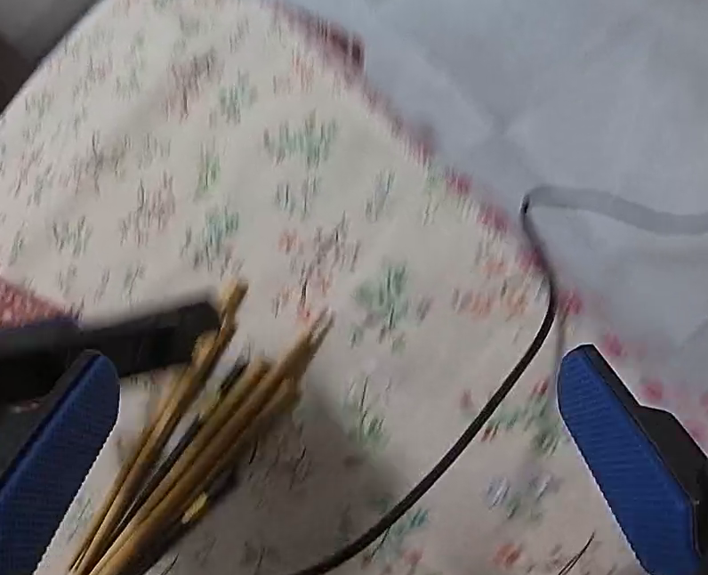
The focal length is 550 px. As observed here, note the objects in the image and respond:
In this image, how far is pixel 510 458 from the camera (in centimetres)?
22.6

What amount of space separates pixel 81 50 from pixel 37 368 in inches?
18.59

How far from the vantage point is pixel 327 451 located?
0.868ft

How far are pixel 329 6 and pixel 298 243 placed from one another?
59.3 centimetres

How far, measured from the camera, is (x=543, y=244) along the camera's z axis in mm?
519

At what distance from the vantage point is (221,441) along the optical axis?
28.3cm

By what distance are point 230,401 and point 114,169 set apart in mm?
229

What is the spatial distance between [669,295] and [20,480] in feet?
1.68

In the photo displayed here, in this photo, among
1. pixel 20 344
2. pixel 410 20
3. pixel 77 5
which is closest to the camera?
pixel 20 344

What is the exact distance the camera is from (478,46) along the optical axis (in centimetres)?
61.3

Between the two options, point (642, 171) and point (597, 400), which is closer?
point (597, 400)

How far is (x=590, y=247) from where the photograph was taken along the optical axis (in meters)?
0.50

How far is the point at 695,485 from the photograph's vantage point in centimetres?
6.9

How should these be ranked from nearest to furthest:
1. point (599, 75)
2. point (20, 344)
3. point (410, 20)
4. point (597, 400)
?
point (597, 400) → point (20, 344) → point (599, 75) → point (410, 20)

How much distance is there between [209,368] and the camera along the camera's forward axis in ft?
1.01

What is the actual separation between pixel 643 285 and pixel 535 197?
0.477 ft

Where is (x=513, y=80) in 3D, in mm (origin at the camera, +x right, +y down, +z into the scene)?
(186, -233, 580)

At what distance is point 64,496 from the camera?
0.282 ft

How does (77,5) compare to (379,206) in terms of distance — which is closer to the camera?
(379,206)

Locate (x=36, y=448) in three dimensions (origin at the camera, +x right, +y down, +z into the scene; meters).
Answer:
(-0.052, 0.029, 0.078)

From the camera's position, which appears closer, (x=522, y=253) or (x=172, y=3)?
(x=522, y=253)

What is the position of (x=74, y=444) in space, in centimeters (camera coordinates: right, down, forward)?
(-5.2, 3.1, 9.1)

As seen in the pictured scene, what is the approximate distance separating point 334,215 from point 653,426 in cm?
23.5
